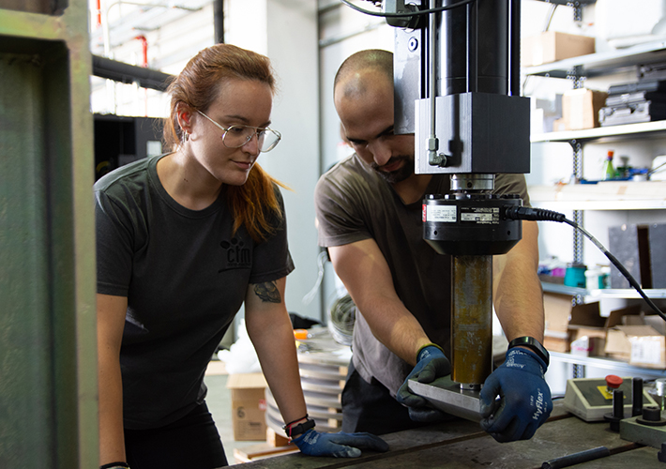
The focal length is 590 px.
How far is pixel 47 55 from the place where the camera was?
46cm

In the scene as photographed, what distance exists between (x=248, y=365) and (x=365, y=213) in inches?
83.3

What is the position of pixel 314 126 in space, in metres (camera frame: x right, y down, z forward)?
(-0.15, -0.89, 4.79)

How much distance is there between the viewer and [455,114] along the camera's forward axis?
0.78 meters

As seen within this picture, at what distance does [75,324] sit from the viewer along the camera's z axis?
1.48ft

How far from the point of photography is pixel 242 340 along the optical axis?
11.7 ft

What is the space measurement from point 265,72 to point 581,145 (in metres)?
2.33

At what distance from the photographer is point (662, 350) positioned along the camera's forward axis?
2.46m

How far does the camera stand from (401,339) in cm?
125

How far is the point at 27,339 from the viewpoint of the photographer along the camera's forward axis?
47cm

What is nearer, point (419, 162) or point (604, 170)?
point (419, 162)

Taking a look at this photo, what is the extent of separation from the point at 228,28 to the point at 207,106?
4074mm

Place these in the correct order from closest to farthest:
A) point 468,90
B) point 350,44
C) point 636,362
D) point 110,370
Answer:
point 468,90 < point 110,370 < point 636,362 < point 350,44

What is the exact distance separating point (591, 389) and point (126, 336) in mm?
1003

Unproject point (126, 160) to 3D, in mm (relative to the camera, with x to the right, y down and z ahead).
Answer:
(-1064, -379, 3014)

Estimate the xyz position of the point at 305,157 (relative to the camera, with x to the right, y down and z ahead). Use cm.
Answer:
(-22, -63, 474)

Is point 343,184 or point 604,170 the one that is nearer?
point 343,184

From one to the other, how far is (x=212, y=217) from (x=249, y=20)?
12.1 feet

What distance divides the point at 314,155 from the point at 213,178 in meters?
3.58

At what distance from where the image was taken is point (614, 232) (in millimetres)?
2646

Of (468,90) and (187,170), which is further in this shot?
(187,170)

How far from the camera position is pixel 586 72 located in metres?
2.99

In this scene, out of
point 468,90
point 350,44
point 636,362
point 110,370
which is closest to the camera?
point 468,90
